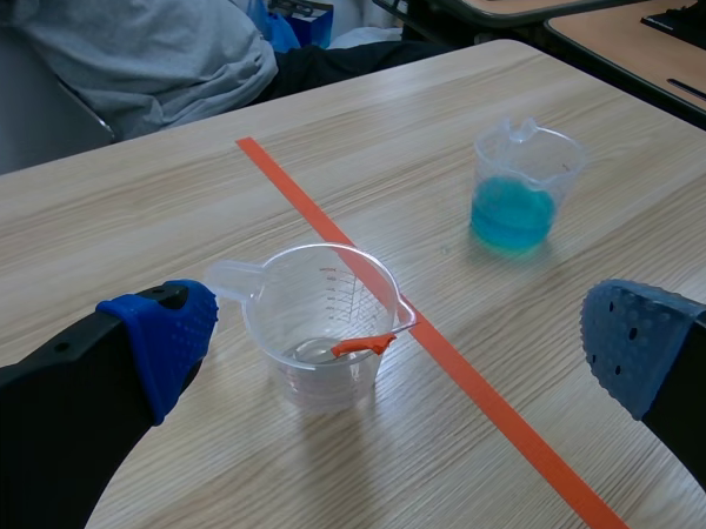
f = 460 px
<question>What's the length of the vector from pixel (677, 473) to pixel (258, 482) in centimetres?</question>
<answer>Around 27.8 centimetres</answer>
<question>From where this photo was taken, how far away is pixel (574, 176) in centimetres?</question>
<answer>Around 38.3 centimetres</answer>
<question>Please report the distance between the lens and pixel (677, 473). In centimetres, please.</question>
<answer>Around 29.9 centimetres</answer>
